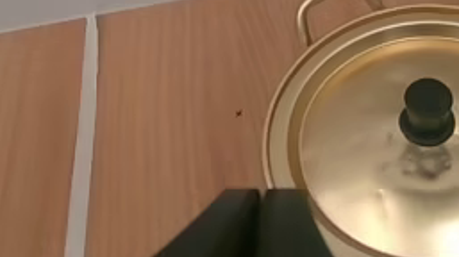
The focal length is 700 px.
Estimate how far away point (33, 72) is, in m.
0.507
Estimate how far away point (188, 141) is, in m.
0.454
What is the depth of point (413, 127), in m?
0.343
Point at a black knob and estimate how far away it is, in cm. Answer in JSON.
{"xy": [425, 118], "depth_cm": 32.9}
